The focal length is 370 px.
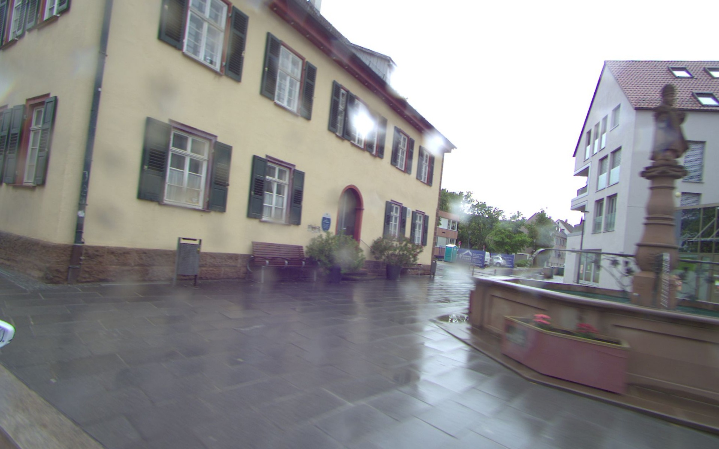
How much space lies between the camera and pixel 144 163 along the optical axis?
710cm

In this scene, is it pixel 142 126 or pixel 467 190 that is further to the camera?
pixel 467 190

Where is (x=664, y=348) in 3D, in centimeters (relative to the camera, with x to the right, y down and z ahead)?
(362, 131, 440)

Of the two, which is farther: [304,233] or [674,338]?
[304,233]

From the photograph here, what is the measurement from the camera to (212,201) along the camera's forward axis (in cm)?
842

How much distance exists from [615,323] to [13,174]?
10591 mm

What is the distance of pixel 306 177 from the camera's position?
11194mm

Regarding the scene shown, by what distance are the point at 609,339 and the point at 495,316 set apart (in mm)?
2095

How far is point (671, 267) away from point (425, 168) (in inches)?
526

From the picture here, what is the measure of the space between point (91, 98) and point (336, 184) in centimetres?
724

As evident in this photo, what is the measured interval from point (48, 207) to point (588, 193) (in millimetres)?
31529

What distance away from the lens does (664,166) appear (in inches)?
258

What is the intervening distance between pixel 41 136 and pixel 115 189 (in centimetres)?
153

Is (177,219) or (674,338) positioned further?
(177,219)

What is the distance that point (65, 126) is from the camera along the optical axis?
6281mm

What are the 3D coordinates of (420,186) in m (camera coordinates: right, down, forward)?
(2.93, -2.30, 18.32)

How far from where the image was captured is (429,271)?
19956 mm

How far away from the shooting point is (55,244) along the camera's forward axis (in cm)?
605

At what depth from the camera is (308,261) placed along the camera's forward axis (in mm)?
11371

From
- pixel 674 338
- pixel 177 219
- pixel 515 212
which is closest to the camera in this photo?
pixel 674 338

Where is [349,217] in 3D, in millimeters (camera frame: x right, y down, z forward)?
(-495, -671, 15093)

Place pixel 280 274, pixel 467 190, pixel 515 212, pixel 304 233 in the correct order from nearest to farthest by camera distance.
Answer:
pixel 280 274, pixel 304 233, pixel 515 212, pixel 467 190

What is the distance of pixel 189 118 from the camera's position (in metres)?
7.88
